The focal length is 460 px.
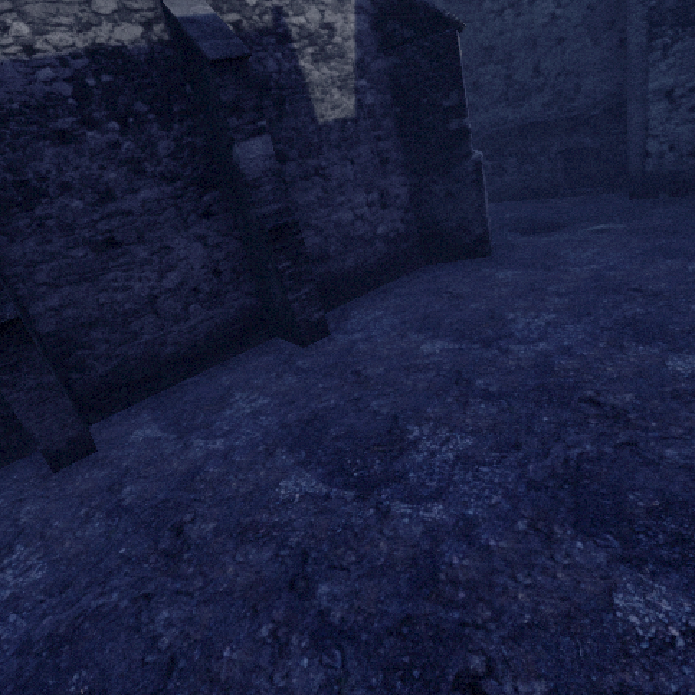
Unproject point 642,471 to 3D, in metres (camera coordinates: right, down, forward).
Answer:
(2.63, 1.10, 4.02)

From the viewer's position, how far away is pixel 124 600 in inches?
167

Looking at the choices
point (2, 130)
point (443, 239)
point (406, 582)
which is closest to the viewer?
point (406, 582)

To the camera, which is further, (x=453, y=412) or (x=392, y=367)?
(x=392, y=367)

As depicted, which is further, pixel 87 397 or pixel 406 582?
pixel 87 397

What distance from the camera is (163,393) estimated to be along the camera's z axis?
8.41m

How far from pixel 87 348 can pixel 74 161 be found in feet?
9.53

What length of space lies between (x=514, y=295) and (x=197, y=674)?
729cm

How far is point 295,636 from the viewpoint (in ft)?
11.4

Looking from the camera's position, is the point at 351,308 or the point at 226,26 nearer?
the point at 226,26

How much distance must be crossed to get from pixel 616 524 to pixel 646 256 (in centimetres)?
669

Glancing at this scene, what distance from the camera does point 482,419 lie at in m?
5.29

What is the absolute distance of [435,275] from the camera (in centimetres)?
1066

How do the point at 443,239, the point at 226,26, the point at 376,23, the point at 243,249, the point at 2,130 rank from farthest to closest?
1. the point at 443,239
2. the point at 376,23
3. the point at 243,249
4. the point at 226,26
5. the point at 2,130

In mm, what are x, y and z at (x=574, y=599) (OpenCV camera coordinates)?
(1594, 1760, 3178)

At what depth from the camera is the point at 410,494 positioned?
4514 mm

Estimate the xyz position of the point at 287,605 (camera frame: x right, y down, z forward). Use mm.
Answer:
(-484, 2091, 3757)

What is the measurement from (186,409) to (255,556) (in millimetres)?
3807

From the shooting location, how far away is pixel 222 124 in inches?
293

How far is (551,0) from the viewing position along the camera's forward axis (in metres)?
12.5

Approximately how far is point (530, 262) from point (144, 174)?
7.64 metres

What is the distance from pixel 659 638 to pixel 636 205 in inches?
468

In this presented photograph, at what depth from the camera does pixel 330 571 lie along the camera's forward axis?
3936 mm
